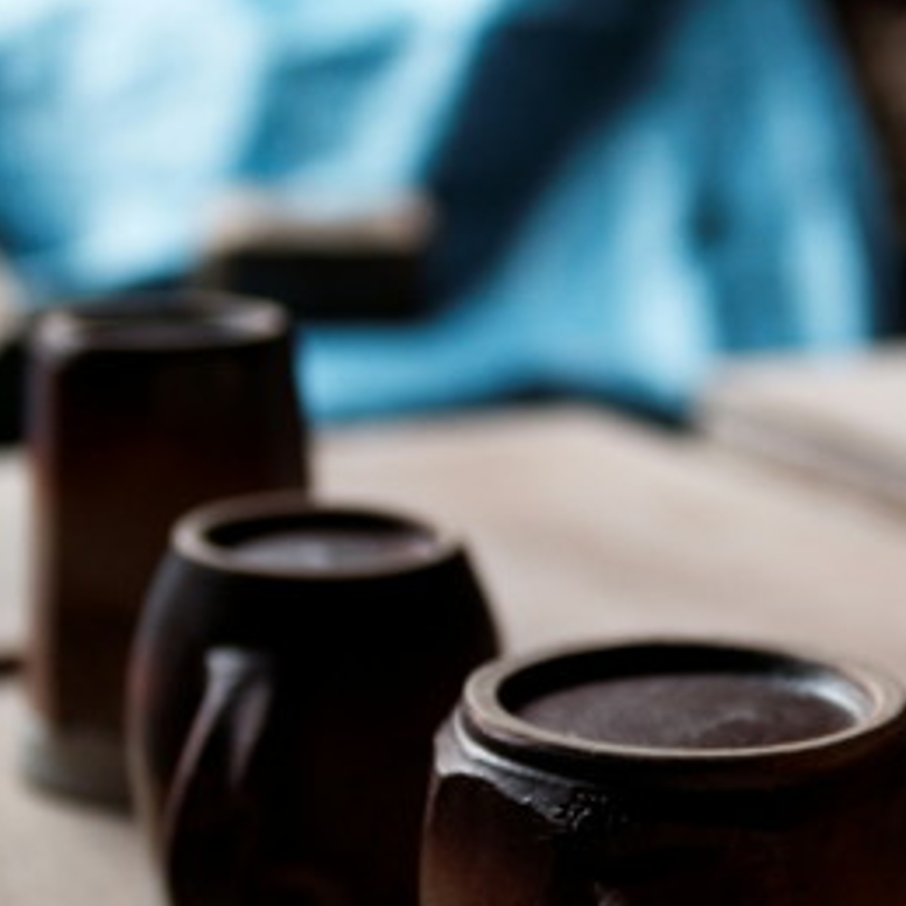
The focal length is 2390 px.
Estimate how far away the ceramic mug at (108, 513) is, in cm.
59.5
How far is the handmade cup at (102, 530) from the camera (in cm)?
59.5
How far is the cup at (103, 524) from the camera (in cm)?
59.5
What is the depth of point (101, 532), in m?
0.559
